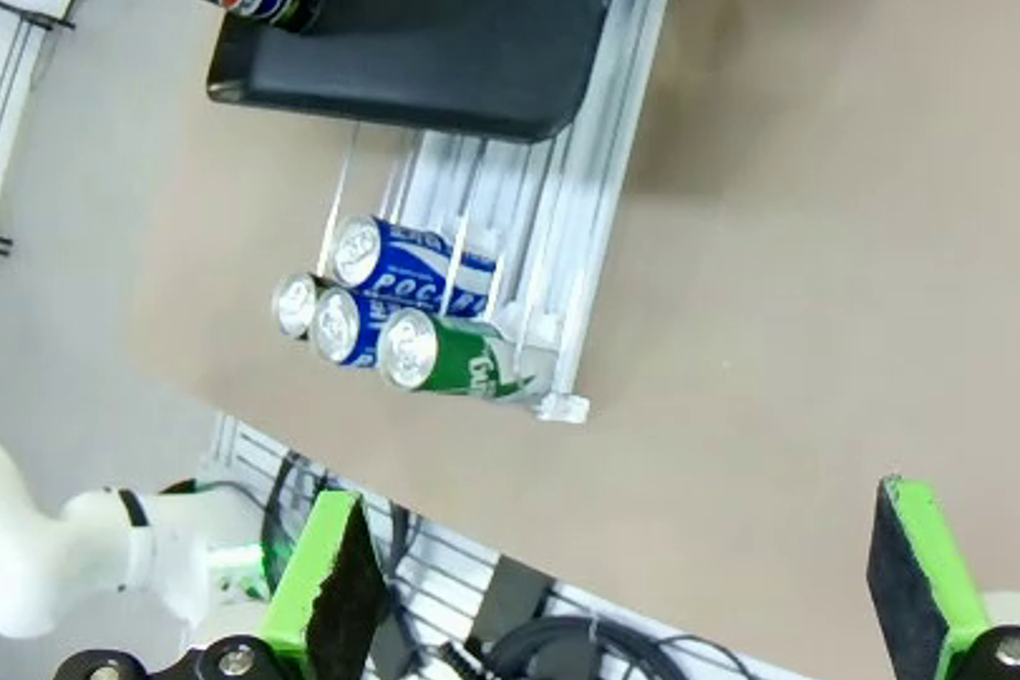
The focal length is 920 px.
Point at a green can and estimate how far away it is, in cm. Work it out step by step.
Pixel: (436, 356)
Edge pixels: (459, 393), (472, 321)
Size in the image = √((472 - 459)² + (393 - 321)²) = 73 px
Physical size ≈ 4.7 cm
Distance from the camera = focal length · physical size / size in the image = 920 · 4.7 / 73 = 59.2 cm
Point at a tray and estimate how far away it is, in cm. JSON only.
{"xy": [436, 36], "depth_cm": 58.9}
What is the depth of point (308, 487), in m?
0.972
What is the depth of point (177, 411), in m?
2.325
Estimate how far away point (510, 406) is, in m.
0.685
